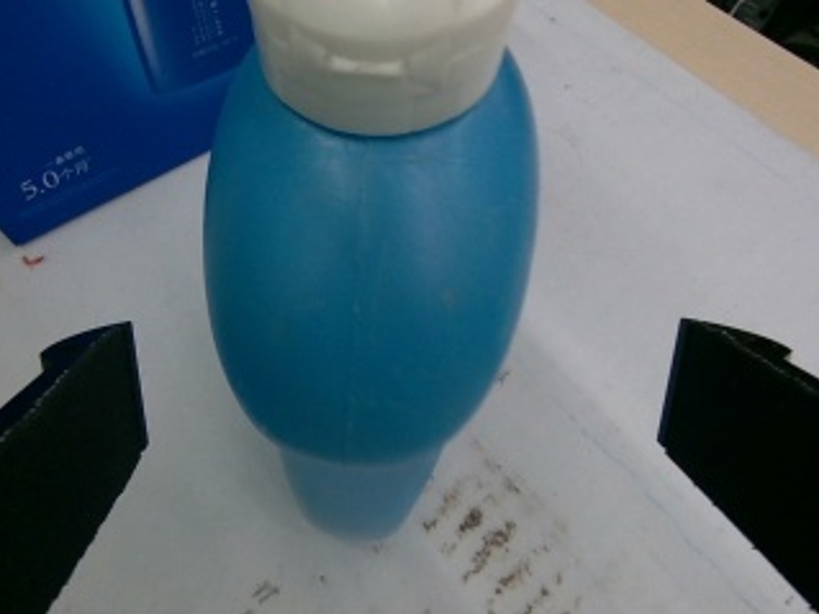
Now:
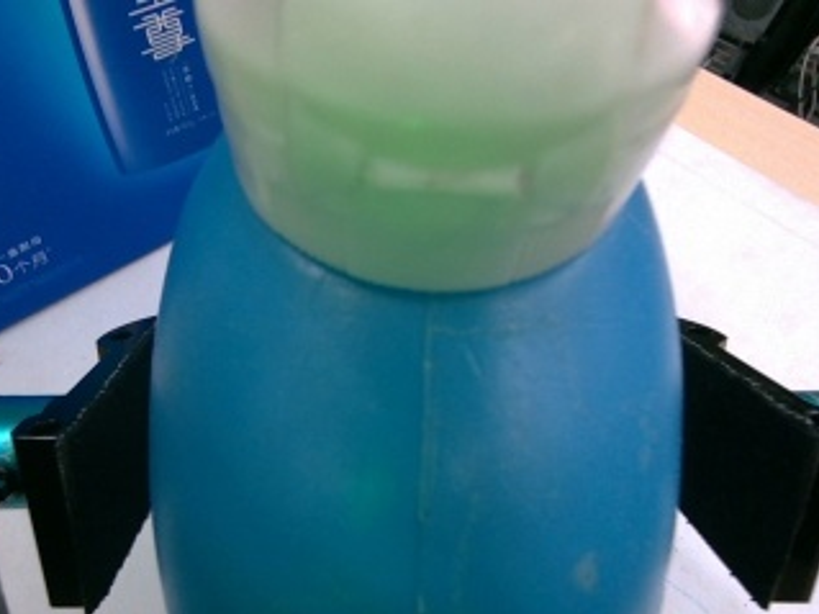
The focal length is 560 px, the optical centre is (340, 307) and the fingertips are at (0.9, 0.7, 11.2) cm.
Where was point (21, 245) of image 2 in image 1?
[67, 154]
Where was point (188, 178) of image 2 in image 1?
[218, 92]
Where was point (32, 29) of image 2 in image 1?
out of view
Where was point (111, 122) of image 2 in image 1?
[146, 46]
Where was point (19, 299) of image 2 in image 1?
[64, 203]
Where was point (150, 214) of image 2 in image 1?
[177, 128]
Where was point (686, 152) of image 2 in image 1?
[679, 89]
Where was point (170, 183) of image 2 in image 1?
[197, 101]
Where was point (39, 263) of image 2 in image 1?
[81, 171]
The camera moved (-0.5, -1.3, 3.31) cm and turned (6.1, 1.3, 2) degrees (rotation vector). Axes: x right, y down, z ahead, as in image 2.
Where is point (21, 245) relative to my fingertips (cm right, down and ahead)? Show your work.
Same point in image 1: (67, 154)
Lens distortion: small
With the camera's turn undone = (67, 154) rotated by (-6.1, -1.3, -2) degrees = (53, 225)
Shift in x = 53 - 21 = 32 px
Pixels from centre = 53 - 340 = -287 px
Depth = (focal length · move right - pixels from centre · move ahead) / shift = (560 · (-0.5) - (-287) · 3.31) / 32 = (-280 - (-949.97)) / 32 = 669.97 / 32 = 20.9 cm
Right of the camera = (x - centre x) · depth / focal length = (21 - 340) · 20.9 / 560 = -11.9 cm
Down from the camera = (y - centre y) · depth / focal length = (245 - 307) · 20.9 / 560 = -2.3 cm
Offset = (right, down, depth) - fingertips = (-11.9, -2.3, 20.9) - (0.9, 0.7, 11.2) = (-12.8, -3.0, 9.7) cm
Between the fingers? no
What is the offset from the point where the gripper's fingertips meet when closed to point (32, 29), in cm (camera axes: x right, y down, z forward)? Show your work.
Same point in image 1: out of view, so can't triangulate
Estimated depth ≈ 16.6 cm
Right of the camera ≈ -9.3 cm
Down from the camera ≈ -8.3 cm
Offset = (right, down, depth) - fingertips = (-9.3, -8.3, 16.6) - (0.9, 0.7, 11.2) = (-10.2, -9.0, 5.4) cm
Between the fingers? no
